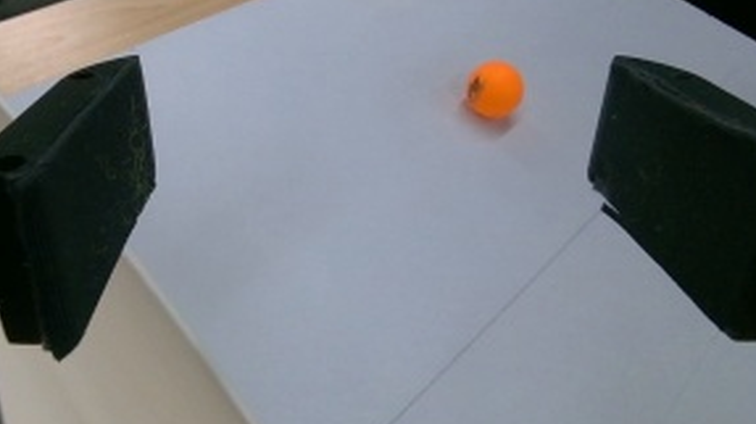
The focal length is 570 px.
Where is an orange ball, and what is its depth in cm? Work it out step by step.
Pixel: (493, 93)
Endpoints: (467, 89), (525, 89)
Apparent size = 525 - 467 = 58 px
Actual size ≈ 4.0 cm
Depth = focal length × actual size / apparent size = 570 × 4.0 / 58 = 39.3 cm
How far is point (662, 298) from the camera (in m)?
0.34
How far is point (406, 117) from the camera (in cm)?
40.6
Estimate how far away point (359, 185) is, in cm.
36.1
